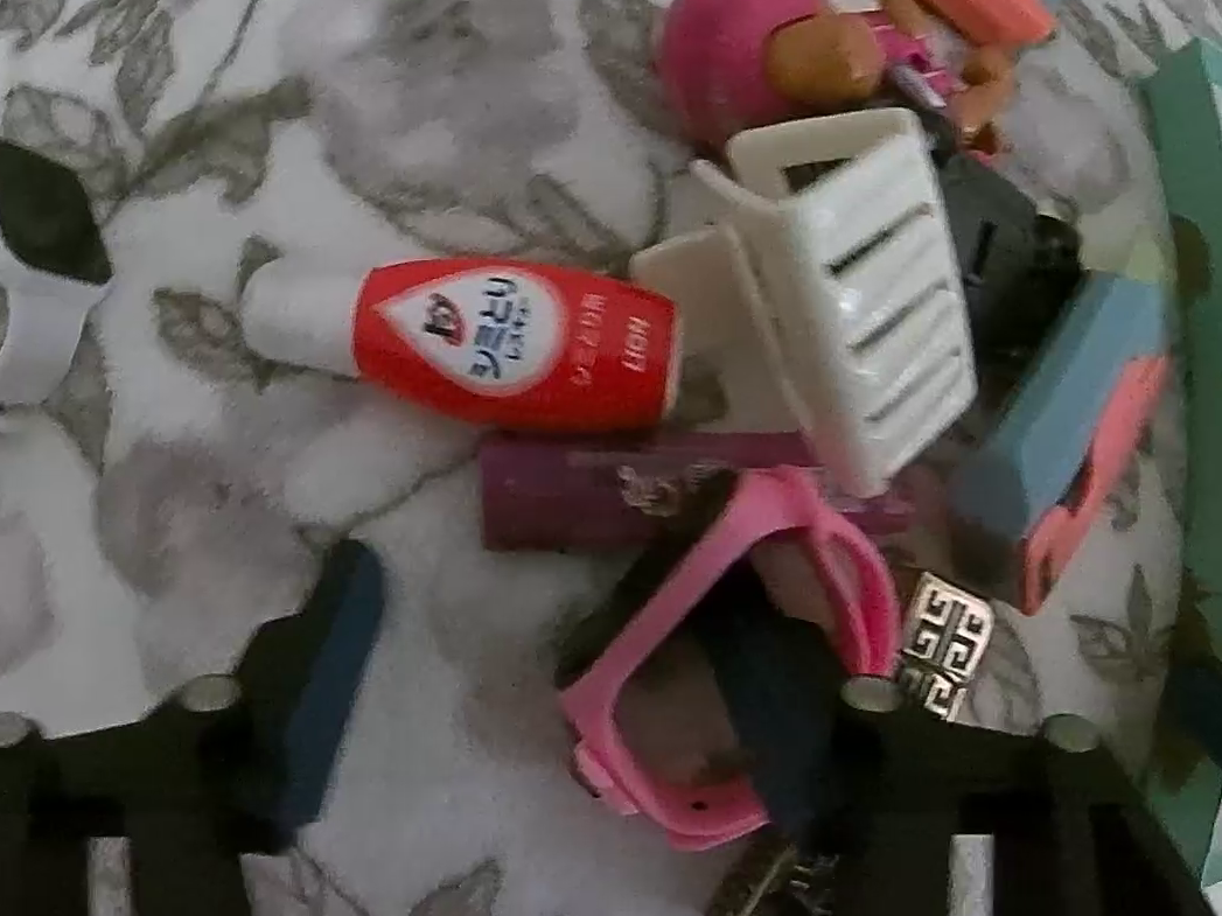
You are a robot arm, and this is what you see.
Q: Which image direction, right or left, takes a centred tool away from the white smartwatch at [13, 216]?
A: right
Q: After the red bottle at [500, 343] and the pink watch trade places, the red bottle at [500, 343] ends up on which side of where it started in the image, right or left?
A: right
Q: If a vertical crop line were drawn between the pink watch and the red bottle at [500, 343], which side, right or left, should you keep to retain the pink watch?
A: right
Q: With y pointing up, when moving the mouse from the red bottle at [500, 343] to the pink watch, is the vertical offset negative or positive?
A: negative
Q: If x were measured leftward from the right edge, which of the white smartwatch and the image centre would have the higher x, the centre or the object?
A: the object
